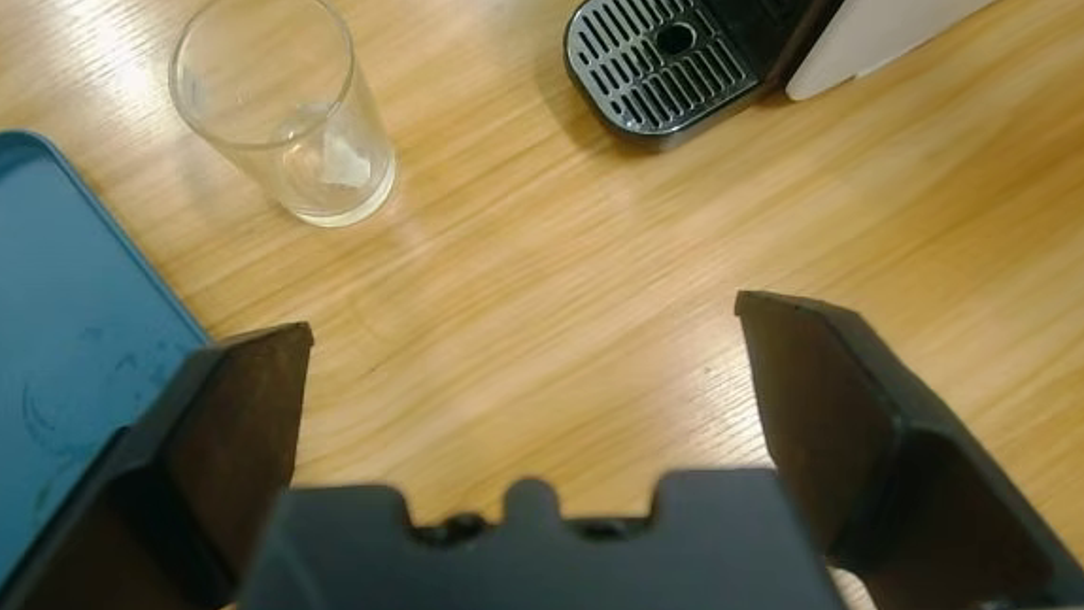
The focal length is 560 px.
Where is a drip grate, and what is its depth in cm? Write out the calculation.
Location: (656, 55)
Edges: (592, 94), (711, 17)
Size in the image = sqrt((711 - 592)**2 + (94 - 17)**2) = 142 px
Physical size ~ 6.8 cm
Distance = focal length * physical size / size in the image = 560 * 6.8 / 142 = 26.8 cm
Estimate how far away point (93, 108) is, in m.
0.299
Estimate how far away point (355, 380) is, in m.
0.276
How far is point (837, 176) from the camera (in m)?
0.285
